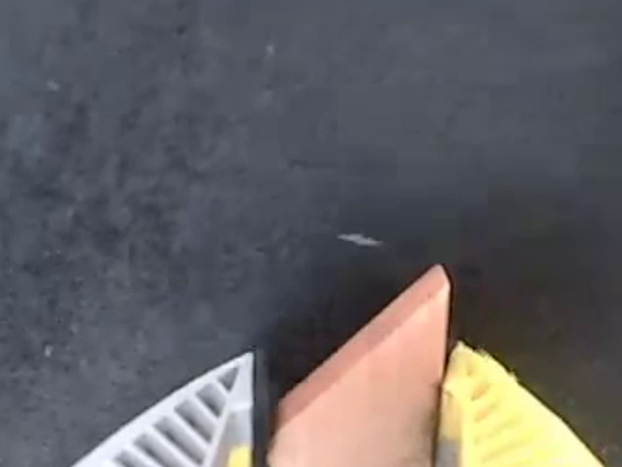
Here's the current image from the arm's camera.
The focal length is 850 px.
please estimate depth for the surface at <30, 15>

104 mm

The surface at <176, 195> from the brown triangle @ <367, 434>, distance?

42 mm

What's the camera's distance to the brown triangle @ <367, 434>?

116 mm

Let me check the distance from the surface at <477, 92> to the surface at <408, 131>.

10 mm

